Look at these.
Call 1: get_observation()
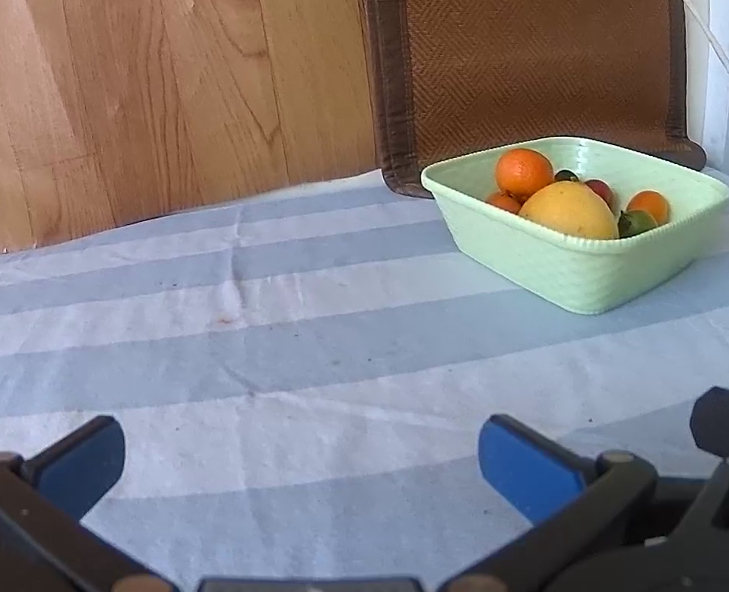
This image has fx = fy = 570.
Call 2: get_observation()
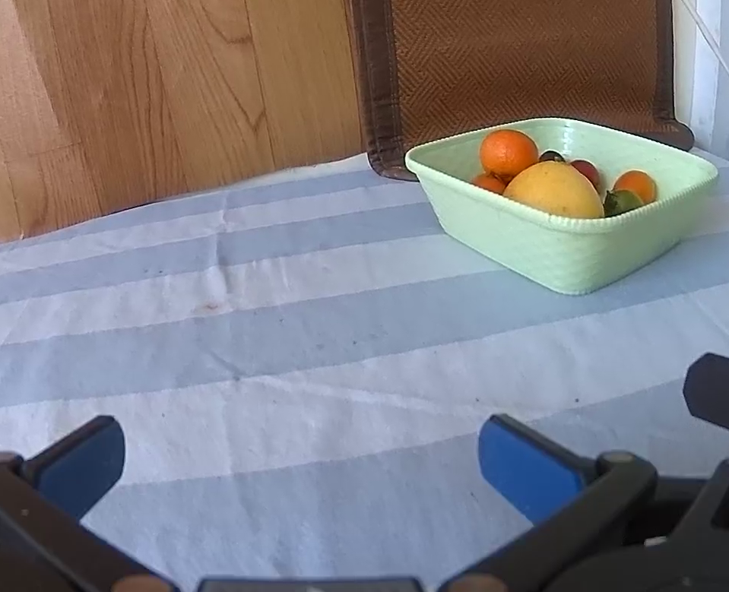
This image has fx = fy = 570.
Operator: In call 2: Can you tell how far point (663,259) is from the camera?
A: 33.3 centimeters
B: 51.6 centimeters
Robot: A
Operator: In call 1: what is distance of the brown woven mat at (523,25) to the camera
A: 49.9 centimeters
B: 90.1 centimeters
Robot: A
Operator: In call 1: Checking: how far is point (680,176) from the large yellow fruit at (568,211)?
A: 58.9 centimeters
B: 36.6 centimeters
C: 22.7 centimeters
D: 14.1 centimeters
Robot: D
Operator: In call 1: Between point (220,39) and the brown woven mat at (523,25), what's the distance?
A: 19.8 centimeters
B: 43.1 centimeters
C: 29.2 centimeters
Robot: C
